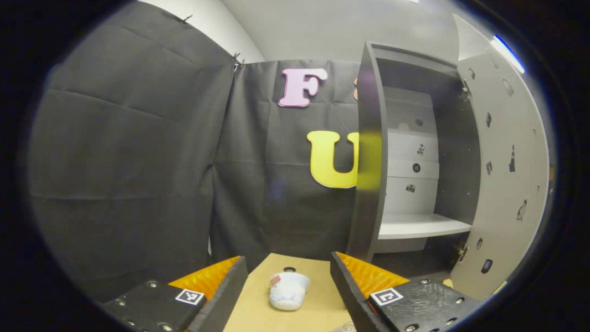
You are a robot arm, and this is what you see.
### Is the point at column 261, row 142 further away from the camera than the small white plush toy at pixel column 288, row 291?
yes

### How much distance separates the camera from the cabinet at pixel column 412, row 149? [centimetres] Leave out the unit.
66.1

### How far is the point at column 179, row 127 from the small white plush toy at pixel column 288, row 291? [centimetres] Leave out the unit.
90.7

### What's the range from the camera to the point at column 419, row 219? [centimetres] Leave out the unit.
50.9

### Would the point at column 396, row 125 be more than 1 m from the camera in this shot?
no

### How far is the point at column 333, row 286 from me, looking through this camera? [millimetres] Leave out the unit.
568

